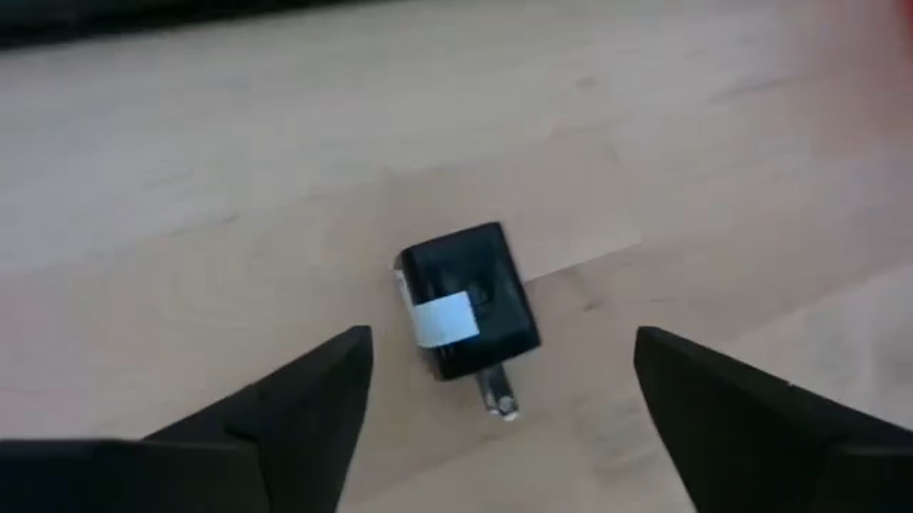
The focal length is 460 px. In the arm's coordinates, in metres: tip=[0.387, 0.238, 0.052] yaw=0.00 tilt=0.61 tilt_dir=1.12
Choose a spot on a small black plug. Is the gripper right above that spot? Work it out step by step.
Small black plug: at (468, 302)
Where the gripper would land: (480, 343)
Error right in the picture ≈ -0.003 m
Error up in the picture ≈ 0.011 m
Picture right, in the arm's axes = (cos(yaw), sin(yaw)) = (cos(0.00), sin(0.00)) = (1.000, 0.000)
Picture up, in the arm's axes = (-sin(yaw), cos(yaw)) = (0.000, 1.000)
Move = error right * picture right + error up * picture up = -0.003 * (1.000, 0.000) + 0.011 * (0.000, 1.000) = (-0.003, 0.011) m
Goal = tip + move = (0.387, 0.238) + (-0.003, 0.011) = (0.384, 0.249) m
Distance to move = sqrt((-0.003)^2 + 0.011^2) = 0.011 m
Lined up (within 0.02 m)? 0.011 < 0.02, so yes
